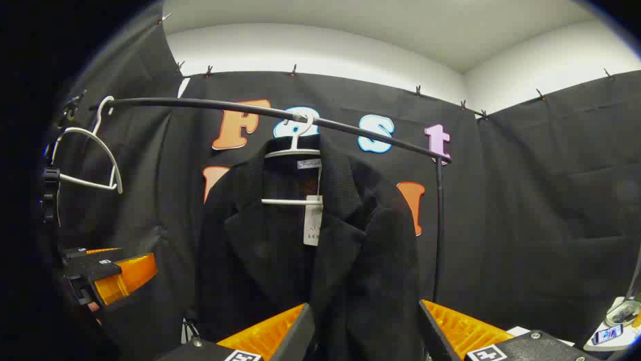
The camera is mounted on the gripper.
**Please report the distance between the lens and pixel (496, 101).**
160.5 cm.

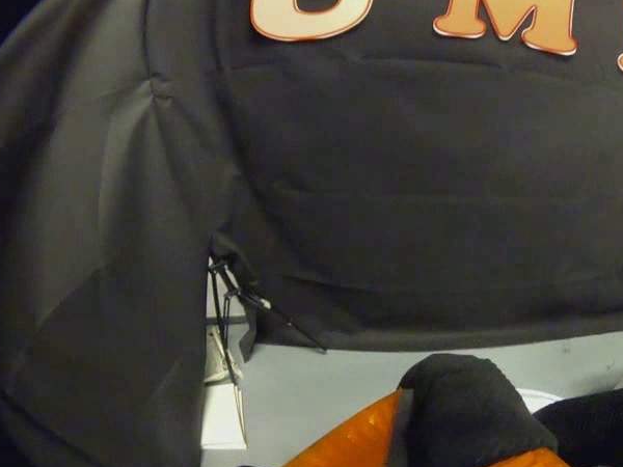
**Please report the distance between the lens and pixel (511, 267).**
83.0 cm.

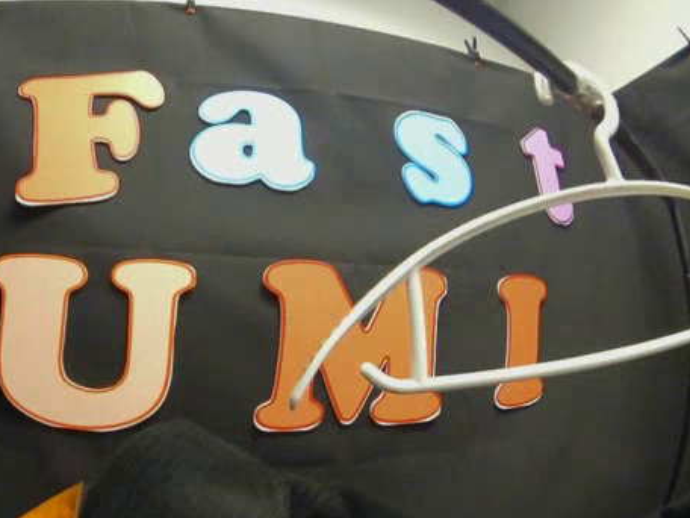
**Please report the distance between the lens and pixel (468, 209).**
99.2 cm.

